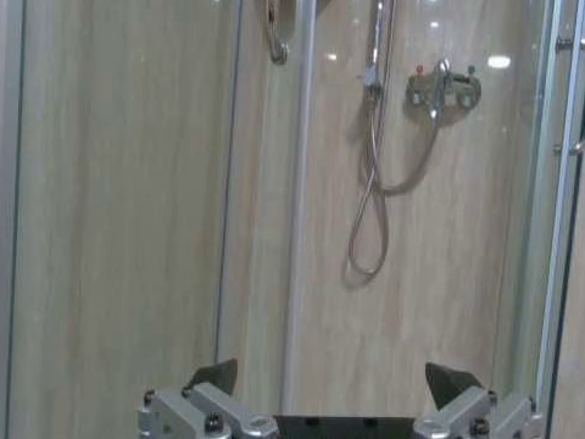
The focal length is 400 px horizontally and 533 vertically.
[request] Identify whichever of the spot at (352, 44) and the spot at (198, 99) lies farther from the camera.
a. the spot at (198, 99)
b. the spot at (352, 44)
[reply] b
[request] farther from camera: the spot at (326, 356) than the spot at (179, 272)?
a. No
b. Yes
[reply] b
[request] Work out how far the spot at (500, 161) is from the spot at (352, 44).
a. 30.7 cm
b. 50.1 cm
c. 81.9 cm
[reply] b
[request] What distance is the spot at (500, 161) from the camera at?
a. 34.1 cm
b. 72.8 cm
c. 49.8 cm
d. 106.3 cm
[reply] d
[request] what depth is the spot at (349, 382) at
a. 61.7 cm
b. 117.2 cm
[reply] b
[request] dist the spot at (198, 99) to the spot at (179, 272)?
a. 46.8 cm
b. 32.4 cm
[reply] b
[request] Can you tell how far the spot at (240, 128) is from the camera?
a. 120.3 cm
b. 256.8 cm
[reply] a
